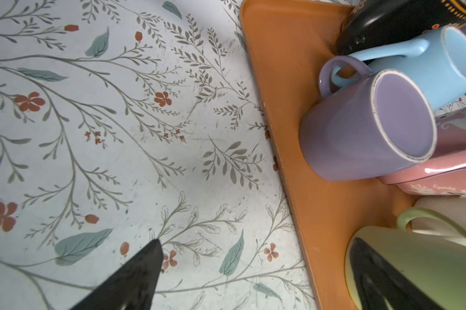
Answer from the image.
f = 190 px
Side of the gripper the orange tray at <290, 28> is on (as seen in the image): right
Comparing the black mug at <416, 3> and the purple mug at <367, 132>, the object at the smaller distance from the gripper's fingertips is the purple mug.
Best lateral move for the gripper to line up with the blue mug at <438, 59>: right.
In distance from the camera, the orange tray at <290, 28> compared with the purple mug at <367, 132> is farther.
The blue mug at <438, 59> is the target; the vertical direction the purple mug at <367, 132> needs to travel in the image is up.
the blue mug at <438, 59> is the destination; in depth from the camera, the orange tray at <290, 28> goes closer
